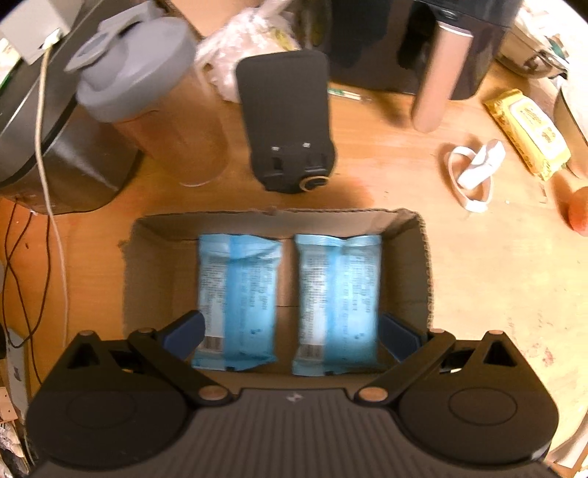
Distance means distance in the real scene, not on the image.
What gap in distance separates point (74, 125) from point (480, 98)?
0.499 m

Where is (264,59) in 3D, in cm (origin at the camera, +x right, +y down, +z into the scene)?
(-1.9, -12.5, 14.9)

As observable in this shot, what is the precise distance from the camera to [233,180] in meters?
0.279

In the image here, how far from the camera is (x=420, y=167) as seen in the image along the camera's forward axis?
0.889 feet

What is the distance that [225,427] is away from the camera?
46 mm

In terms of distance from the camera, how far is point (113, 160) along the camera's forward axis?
0.221 m

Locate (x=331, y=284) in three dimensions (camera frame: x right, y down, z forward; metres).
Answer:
(0.032, 0.030, 0.222)

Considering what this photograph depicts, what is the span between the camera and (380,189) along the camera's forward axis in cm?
26.8

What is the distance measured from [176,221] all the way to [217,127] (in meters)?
0.092

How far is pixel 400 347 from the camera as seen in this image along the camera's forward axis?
0.101 meters

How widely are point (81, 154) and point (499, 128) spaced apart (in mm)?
504

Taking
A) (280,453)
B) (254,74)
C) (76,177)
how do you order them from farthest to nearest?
(76,177), (254,74), (280,453)

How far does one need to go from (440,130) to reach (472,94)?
0.086 metres

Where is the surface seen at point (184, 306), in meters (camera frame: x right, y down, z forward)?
(-0.106, 0.058, 0.250)

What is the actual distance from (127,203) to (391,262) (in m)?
0.299

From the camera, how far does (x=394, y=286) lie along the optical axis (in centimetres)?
22.0

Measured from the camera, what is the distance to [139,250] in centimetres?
20.5

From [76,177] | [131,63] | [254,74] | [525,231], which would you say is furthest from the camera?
[525,231]

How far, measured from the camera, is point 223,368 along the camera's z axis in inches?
8.73

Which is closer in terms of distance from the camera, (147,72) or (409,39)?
(147,72)

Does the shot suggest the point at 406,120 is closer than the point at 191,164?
No

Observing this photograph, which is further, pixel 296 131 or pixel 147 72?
pixel 296 131

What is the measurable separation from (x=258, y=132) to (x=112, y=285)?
23.5 centimetres
